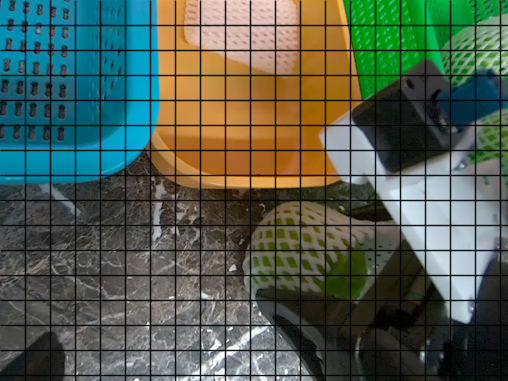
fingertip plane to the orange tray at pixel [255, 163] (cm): 17.3
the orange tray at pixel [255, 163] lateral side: right
